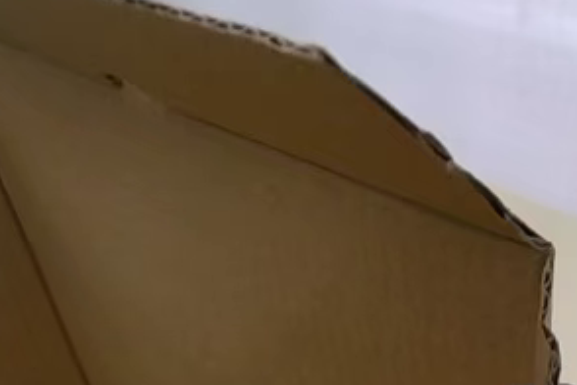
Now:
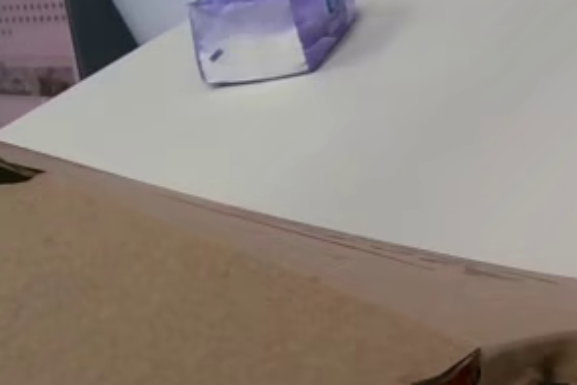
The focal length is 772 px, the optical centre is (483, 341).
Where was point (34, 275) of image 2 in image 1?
moved
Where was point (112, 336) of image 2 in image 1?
moved
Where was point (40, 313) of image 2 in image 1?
moved
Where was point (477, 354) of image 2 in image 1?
moved
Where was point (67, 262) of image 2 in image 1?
moved
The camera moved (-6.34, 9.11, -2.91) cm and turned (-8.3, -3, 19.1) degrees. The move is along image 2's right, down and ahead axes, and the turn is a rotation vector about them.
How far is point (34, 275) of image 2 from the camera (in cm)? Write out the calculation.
In image 1: it moved, so can't triangulate
Depth by eye ≈ 9.3 cm
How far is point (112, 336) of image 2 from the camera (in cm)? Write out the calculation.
In image 1: it moved, so can't triangulate
Depth by eye ≈ 8.1 cm
